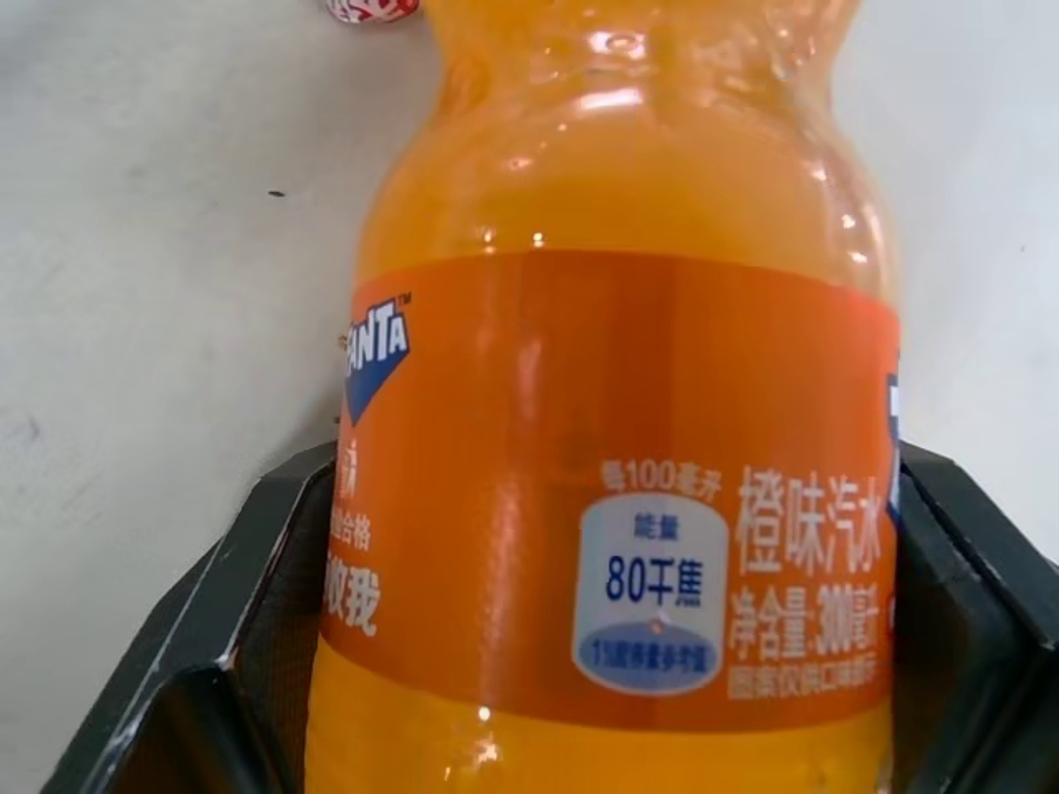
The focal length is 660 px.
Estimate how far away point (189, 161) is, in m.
0.095
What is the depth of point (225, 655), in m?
0.057
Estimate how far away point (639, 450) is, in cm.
5.7
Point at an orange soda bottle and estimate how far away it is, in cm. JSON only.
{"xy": [622, 449], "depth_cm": 5.7}
